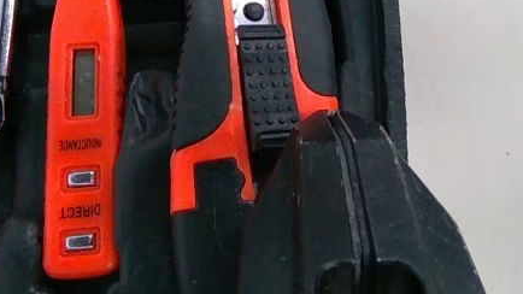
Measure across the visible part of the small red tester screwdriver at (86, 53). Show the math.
Physical span ≈ 1.7 cm
Edge pixels: (49, 52), (124, 55)
Apparent span = √((124 − 49)² + (55 − 52)²) = 75 px
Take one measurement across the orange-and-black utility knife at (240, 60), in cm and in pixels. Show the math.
Physical span ≈ 3.4 cm
Edge pixels: (181, 58), (334, 64)
Apparent span = √((334 − 181)² + (64 − 58)²) = 153 px
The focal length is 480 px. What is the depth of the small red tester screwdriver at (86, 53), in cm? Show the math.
Distance from the camera = focal length × physical span / apparent span = 480 × 1.7 / 75 = 10.9 cm
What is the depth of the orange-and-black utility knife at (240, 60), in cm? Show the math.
Distance from the camera = focal length × physical span / apparent span = 480 × 3.4 / 153 = 10.7 cm
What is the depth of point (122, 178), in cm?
10.3
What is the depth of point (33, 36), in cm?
12.1
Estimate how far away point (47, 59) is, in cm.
12.0
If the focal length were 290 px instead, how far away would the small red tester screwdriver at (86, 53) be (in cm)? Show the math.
Distance from the camera = focal length × physical span / apparent span = 290 × 1.7 / 75 = 6.6 cm
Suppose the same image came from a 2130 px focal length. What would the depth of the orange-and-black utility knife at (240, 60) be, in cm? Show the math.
Distance from the camera = focal length × physical span / apparent span = 2130 × 3.4 / 153 = 47.3 cm
